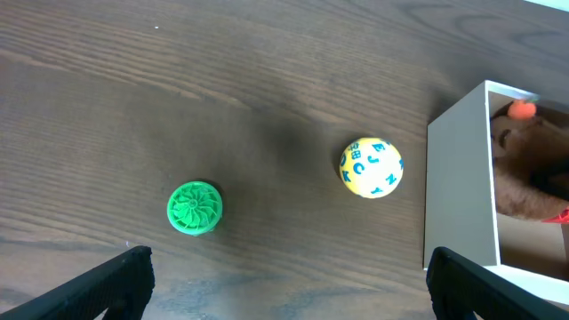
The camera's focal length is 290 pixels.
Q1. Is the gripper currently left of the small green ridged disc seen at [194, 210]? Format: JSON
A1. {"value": false}

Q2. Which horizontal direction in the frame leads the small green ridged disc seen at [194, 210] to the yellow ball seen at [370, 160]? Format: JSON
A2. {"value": "right"}

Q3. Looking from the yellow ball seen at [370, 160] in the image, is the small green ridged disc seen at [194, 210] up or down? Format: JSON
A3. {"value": "down"}

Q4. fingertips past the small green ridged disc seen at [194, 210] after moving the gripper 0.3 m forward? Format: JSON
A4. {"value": true}

